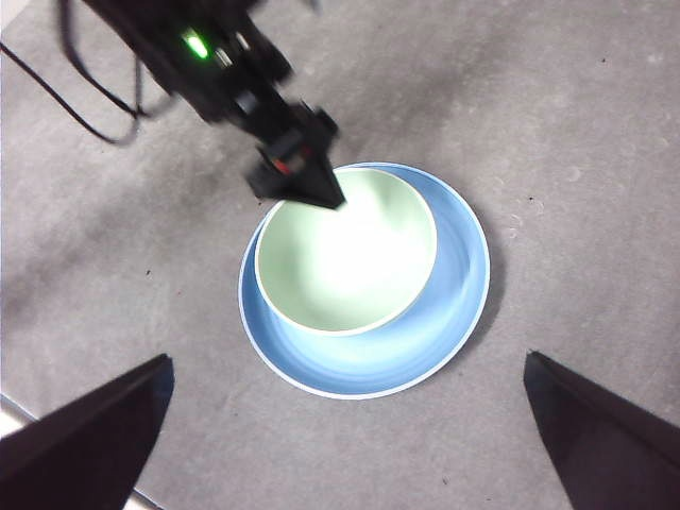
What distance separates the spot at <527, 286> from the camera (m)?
approx. 0.364 meters
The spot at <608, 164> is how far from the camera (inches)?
approx. 15.4 inches
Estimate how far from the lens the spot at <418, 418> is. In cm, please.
approx. 34.1 centimeters
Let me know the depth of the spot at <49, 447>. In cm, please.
approx. 7.9 centimeters
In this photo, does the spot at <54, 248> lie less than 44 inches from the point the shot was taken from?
yes
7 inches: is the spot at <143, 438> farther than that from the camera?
no
